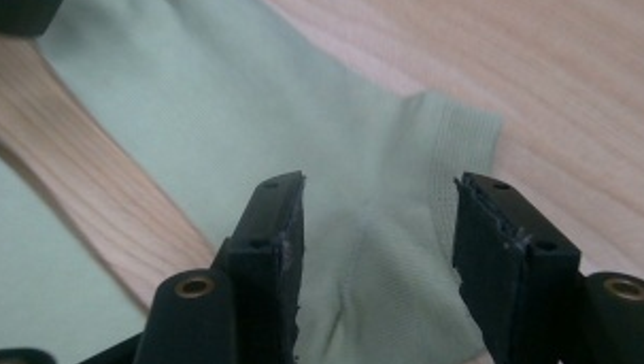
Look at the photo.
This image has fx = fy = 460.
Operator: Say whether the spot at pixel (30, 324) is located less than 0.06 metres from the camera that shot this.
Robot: nope
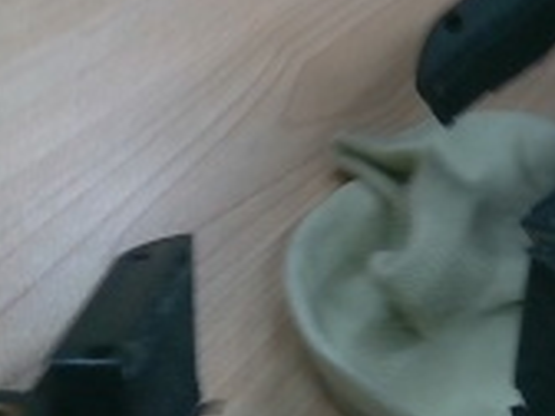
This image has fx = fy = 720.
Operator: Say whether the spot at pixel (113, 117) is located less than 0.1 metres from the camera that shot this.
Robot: nope
